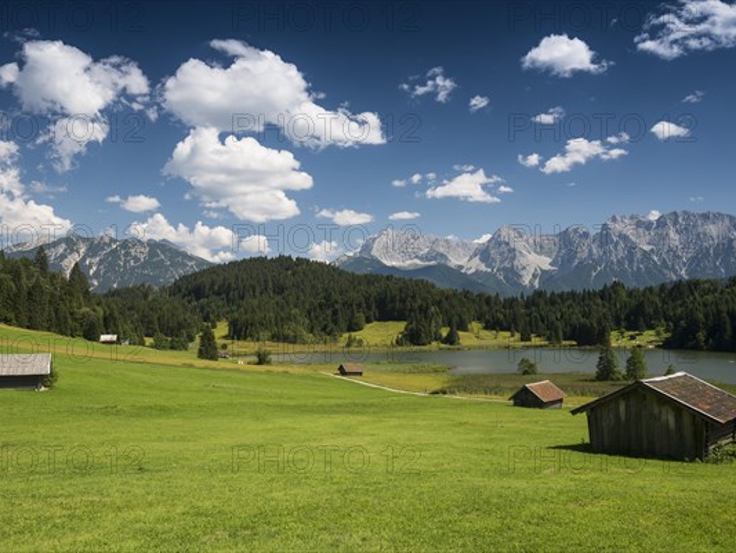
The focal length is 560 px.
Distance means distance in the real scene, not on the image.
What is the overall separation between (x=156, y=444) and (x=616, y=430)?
30064 mm

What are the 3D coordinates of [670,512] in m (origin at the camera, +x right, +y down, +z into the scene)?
(10.42, 8.13, 19.37)

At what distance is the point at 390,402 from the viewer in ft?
242

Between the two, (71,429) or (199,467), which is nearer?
(199,467)

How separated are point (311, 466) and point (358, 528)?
11952mm

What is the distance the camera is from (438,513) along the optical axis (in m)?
19.1

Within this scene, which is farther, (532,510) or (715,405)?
(715,405)

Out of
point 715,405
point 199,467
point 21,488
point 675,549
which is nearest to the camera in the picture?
point 675,549

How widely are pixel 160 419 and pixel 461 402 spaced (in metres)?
40.2

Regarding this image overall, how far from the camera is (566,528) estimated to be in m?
17.6

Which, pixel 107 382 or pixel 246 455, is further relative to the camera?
pixel 107 382

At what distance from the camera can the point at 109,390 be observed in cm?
6639

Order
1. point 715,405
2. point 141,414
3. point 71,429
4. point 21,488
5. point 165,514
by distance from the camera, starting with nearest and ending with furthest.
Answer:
point 165,514, point 21,488, point 715,405, point 71,429, point 141,414

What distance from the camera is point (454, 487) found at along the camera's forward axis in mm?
23372

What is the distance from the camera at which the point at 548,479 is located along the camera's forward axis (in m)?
25.7

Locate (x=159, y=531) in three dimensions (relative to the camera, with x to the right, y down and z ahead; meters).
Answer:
(-6.45, 7.90, 17.38)

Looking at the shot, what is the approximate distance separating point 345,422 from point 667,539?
125 feet

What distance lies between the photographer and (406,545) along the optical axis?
16026mm

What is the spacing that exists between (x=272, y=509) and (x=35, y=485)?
11722mm

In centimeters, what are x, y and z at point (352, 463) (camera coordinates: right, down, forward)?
(-81, 996, 2983)

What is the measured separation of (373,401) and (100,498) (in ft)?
179

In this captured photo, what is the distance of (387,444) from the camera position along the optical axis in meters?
38.0

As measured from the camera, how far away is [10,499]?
21.6m
